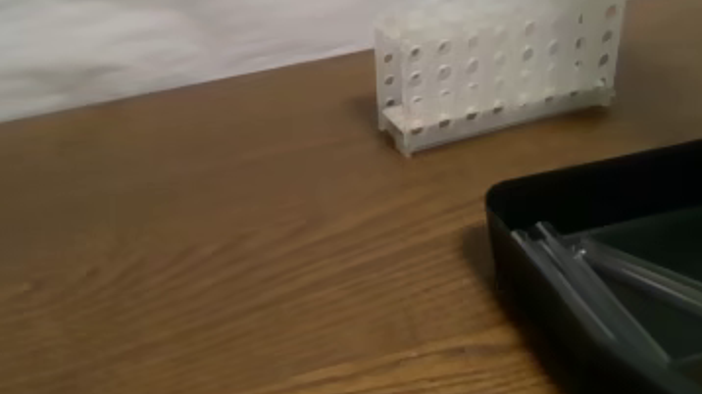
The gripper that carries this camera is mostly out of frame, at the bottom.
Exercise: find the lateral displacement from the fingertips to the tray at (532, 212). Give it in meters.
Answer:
0.139 m to the right
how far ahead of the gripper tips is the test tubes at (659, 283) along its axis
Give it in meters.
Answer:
~0.205 m
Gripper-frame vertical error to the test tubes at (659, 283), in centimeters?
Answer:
13.9 cm down
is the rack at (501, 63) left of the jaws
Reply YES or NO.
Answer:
NO
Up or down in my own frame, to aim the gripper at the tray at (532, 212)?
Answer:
down
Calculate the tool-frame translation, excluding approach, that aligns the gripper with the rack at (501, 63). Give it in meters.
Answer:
0.152 m to the right, 0.082 m down
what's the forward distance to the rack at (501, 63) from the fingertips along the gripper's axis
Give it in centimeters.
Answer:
~38.2 cm
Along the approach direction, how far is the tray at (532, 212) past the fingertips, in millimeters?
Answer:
~244 mm
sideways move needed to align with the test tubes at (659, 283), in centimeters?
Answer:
19.6 cm to the right
